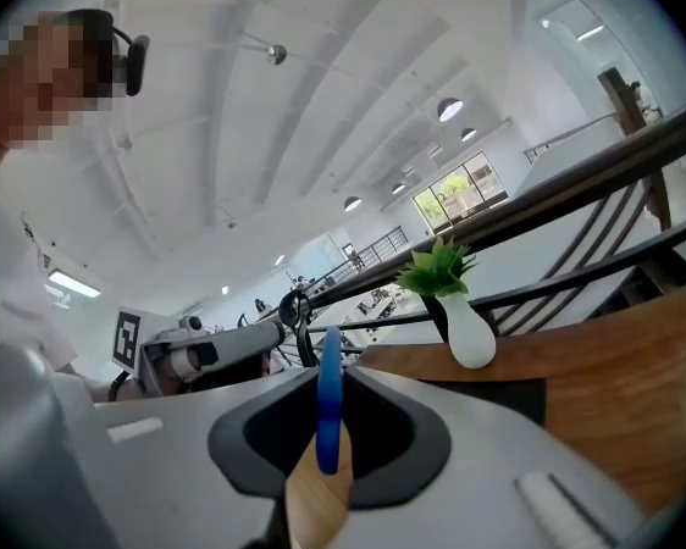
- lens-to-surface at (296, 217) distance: 5.3 metres
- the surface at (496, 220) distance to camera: 0.3 metres
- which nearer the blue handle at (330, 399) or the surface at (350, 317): the blue handle at (330, 399)
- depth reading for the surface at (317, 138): 3.7 metres
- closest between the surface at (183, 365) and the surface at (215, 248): the surface at (183, 365)
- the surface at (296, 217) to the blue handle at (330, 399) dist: 5.6 metres
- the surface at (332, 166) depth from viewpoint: 4.8 metres
